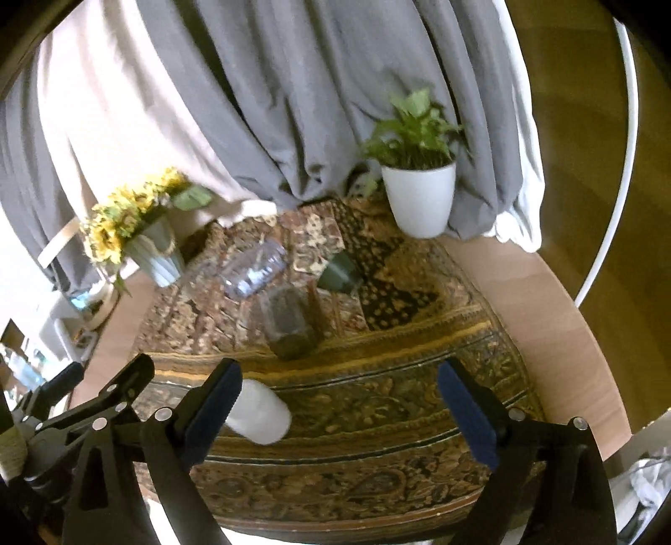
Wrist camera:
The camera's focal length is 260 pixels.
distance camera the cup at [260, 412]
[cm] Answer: Estimated at 23.6 centimetres.
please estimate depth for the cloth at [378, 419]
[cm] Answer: The cloth at [378, 419] sits about 26.3 centimetres away.
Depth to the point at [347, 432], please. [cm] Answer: 25.8 centimetres or so.
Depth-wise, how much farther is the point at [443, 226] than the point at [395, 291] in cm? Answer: 7.6 centimetres more distance.
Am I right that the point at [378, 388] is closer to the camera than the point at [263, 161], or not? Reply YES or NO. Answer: YES
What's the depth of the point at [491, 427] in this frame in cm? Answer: It's roughly 6.3 centimetres from the lens.
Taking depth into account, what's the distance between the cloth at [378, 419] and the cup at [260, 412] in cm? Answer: Just about 13.0 centimetres.
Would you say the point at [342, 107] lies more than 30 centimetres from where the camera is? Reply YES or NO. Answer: YES
